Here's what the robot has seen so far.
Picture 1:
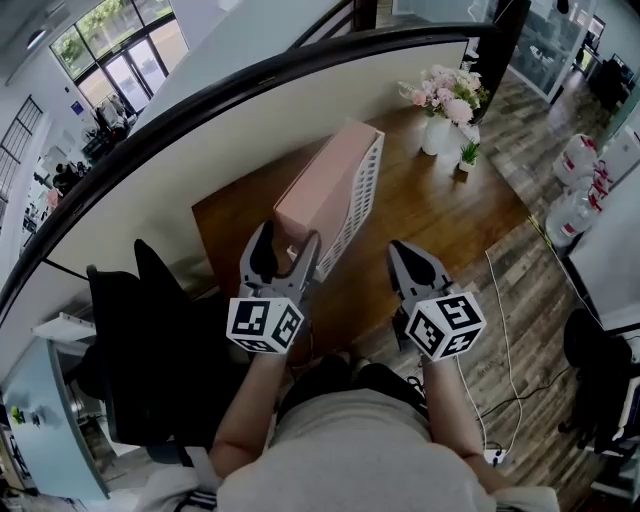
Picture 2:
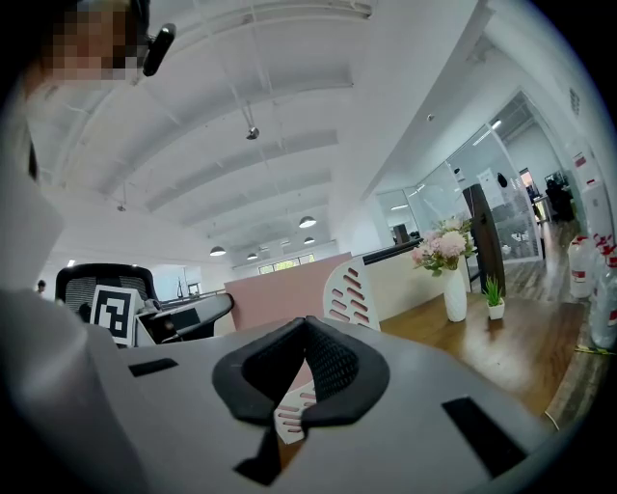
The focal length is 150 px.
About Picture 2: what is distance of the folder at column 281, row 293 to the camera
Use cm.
Around 22 centimetres.
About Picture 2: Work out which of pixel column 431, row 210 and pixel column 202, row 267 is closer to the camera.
Pixel column 431, row 210.
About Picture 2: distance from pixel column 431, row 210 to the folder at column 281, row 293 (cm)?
Around 446 centimetres.
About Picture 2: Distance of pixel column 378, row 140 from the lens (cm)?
Around 169 centimetres.
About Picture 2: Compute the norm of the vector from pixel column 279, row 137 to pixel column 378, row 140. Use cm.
Around 197 centimetres.
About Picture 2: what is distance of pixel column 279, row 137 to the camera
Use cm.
Around 258 centimetres.
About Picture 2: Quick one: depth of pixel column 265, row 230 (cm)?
Around 603 centimetres.
